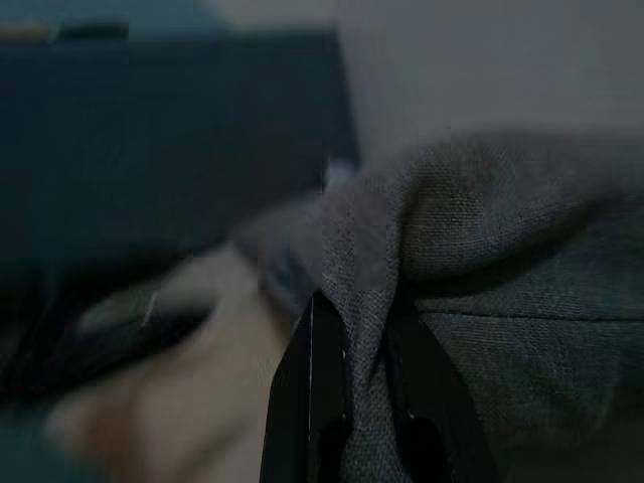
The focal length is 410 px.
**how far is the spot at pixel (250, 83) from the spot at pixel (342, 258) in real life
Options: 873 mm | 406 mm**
873 mm

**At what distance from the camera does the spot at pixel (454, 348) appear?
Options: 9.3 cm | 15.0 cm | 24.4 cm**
9.3 cm

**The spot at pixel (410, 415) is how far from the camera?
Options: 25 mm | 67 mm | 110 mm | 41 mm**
67 mm

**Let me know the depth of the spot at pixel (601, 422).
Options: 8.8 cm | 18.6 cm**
8.8 cm

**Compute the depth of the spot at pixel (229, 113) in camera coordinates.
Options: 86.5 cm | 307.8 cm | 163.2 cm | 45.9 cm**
86.5 cm

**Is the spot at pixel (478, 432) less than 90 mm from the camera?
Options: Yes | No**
Yes

